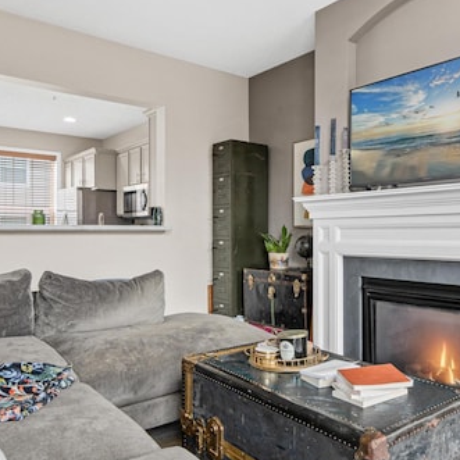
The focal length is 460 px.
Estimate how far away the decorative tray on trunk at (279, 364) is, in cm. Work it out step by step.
Edge pixels: (245, 350), (328, 358)
True size ≈ 33.0 cm
Apparent size = √((328 - 245)² + (358 - 350)²) = 83 px
Depth = focal length × true size / apparent size = 460 × 33.0 / 83 = 182.9 cm
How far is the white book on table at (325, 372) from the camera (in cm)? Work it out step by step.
Edge pixels: (304, 381), (357, 363)
True size ≈ 20.3 cm
Apparent size = √((357 - 304)² + (381 - 363)²) = 56 px
Depth = focal length × true size / apparent size = 460 × 20.3 / 56 = 166.8 cm
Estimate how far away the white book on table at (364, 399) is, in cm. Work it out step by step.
Edge pixels: (331, 394), (407, 394)
True size ≈ 23.8 cm
Apparent size = 407 - 331 = 76 px
Depth = focal length × true size / apparent size = 460 × 23.8 / 76 = 144.1 cm
